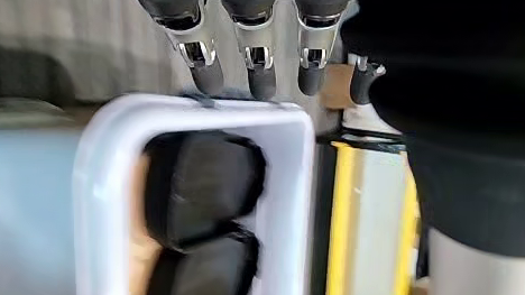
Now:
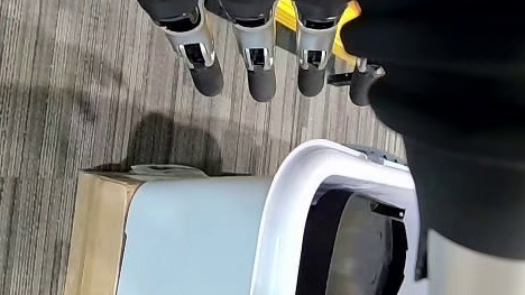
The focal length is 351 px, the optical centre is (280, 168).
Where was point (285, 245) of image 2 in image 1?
[102, 203]
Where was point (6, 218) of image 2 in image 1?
out of view
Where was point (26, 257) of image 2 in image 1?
out of view
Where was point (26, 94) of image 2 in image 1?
out of view
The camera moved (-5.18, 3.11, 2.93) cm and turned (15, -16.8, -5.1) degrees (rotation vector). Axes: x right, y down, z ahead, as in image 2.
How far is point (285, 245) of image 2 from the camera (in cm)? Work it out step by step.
In image 1: (102, 203)
Lens distortion: small
Corrected for the turn = (102, 203) rotated by (-15, 16.8, 5.1) degrees = (206, 281)
Disparity in x = 206 - 285 = -79 px
Pixels from centre = 206 - 280 = -74 px
Depth = (focal length × move right - pixels from centre × move ahead) / disparity = (351 × (-5.18) - (-74) × 2.93) / (-79) = (-1818.18 - (-216.82)) / (-79) = -1601.36 / (-79) = 20.3 cm
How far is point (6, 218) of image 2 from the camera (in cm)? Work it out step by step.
In image 1: out of view, so can't triangulate
Depth by eye ≈ 53.7 cm
